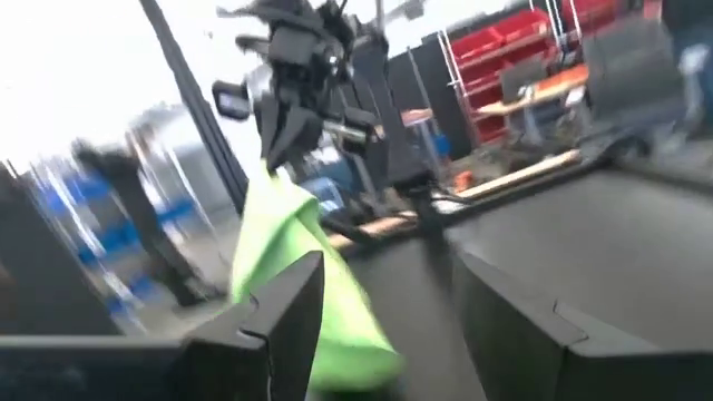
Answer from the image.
* **the surface at x=601, y=97 z distance from camera (millimeters):** 1931
* **direct distance the surface at x=3, y=131–the surface at x=410, y=159 (millimeters):** 3447
* **depth reading for the surface at x=504, y=325 (millimeters):** 76
* **estimated depth of the surface at x=308, y=299 (millimeters):** 81
* **farther object (the surface at x=413, y=26 | the surface at x=410, y=159):** surface at x=413, y=26
* **depth to the surface at x=3, y=131 (millimeters):** 2712
